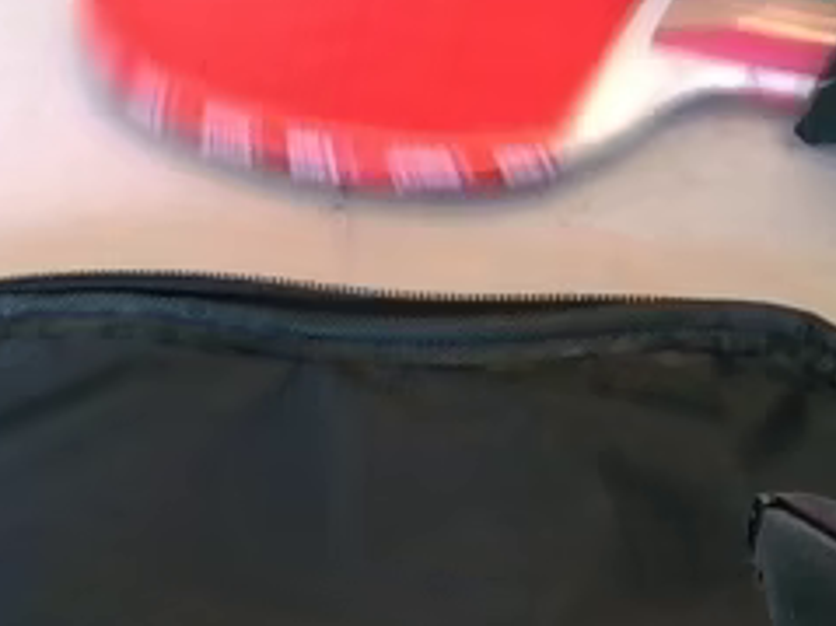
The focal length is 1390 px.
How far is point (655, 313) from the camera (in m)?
0.281
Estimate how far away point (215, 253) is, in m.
0.320
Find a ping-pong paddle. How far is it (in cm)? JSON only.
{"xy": [376, 8], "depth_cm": 35.8}
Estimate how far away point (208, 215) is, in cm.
32.8
